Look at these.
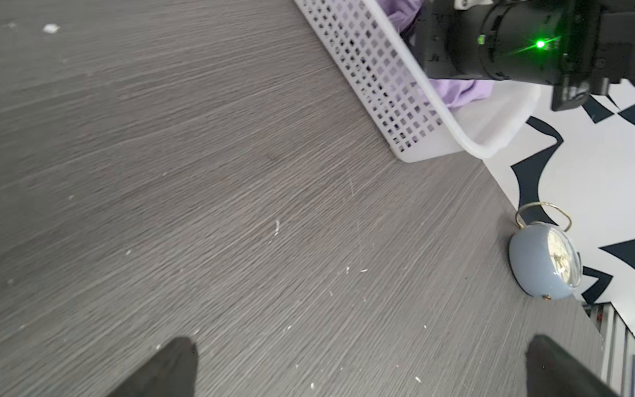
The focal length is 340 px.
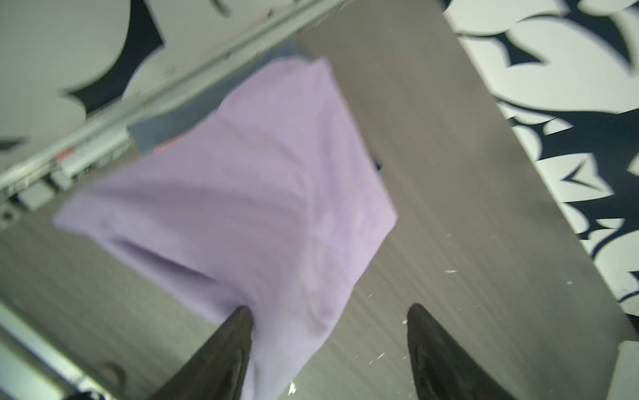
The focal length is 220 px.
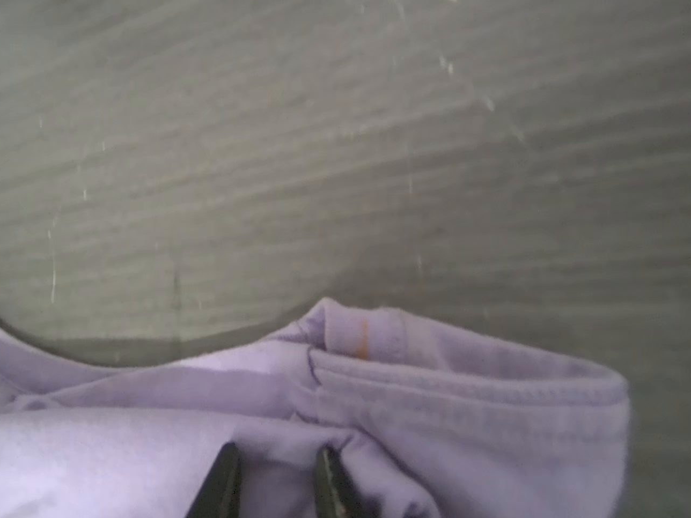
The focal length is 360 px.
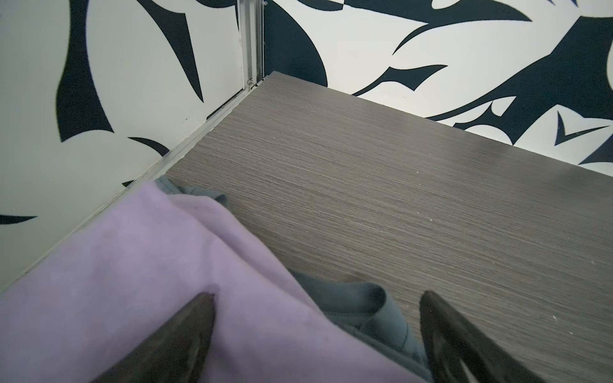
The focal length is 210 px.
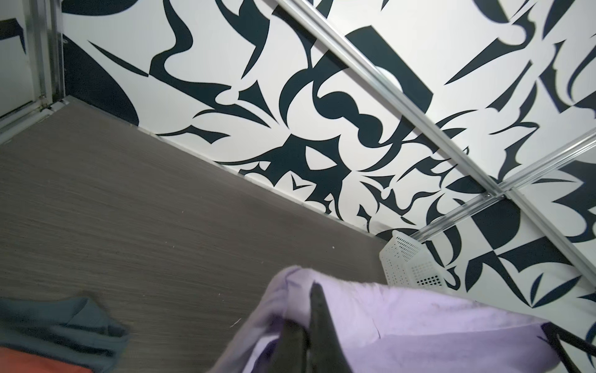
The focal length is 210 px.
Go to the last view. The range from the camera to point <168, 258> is 37.9 cm.
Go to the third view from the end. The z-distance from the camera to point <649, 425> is 9.6 cm.
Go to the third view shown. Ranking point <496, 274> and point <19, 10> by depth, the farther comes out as point <19, 10>.
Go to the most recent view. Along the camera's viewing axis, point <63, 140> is 38.6 cm out.
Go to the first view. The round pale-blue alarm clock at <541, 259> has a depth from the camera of 39.1 cm.
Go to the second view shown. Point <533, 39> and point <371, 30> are 30.3 cm apart.
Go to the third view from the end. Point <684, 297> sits 10.0 cm from the camera.
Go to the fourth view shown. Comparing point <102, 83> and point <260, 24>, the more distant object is point <260, 24>.
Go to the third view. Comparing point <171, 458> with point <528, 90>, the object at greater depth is point <528, 90>.
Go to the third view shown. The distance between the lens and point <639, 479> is 9.5 cm.
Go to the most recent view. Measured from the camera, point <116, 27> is 39.4 cm away.
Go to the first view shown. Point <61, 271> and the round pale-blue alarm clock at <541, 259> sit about 45.0 cm from each other.
